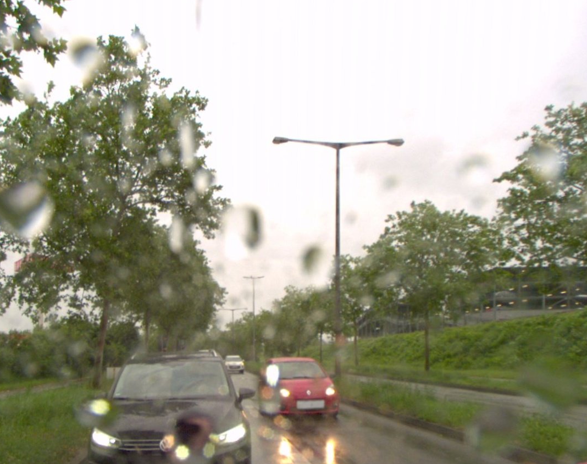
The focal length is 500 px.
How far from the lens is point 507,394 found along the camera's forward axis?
69.7ft

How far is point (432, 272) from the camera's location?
31.0 meters

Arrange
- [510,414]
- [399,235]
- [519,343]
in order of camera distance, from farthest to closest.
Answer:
1. [519,343]
2. [399,235]
3. [510,414]

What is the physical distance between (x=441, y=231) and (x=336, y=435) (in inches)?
1048

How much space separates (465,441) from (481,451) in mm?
593

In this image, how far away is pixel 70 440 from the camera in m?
7.57

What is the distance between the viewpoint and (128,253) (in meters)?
16.5

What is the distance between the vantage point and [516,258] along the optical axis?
24.9 meters

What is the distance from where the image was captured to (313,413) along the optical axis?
11423 mm

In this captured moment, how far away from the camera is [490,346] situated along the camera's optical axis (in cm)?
5327

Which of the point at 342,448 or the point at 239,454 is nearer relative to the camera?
the point at 239,454

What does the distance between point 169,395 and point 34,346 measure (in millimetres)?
23944

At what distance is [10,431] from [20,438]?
1.95 ft

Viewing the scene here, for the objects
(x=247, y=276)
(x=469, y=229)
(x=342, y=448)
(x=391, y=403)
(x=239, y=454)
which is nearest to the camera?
(x=239, y=454)

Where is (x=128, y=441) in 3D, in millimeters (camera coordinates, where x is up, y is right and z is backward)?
(-2047, -1655, -4539)

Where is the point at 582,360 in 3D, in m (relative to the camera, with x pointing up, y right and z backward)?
(-9.42, 20.11, -38.39)

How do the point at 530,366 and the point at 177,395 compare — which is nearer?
the point at 177,395

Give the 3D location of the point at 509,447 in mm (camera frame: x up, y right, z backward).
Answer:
(-3216, 3200, -7609)

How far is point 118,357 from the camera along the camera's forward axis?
53061 millimetres

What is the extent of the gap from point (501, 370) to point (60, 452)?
40438mm

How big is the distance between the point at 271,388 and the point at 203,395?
5542 mm

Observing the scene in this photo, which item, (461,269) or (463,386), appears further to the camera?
(461,269)

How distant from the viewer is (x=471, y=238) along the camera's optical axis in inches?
1449
